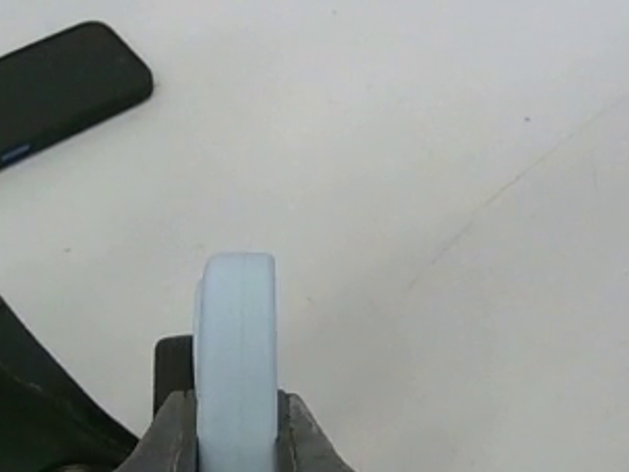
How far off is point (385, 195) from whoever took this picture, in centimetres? Somewhere near 46.8 cm.
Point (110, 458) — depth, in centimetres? It's 17.0 cm away.
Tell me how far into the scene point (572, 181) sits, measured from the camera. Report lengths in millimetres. Maybe 486 mm.
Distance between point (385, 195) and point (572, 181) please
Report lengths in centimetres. Roughly 11.0 cm.
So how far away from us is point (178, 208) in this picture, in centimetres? Looks like 45.2 cm.
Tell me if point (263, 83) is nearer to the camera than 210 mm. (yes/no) No.
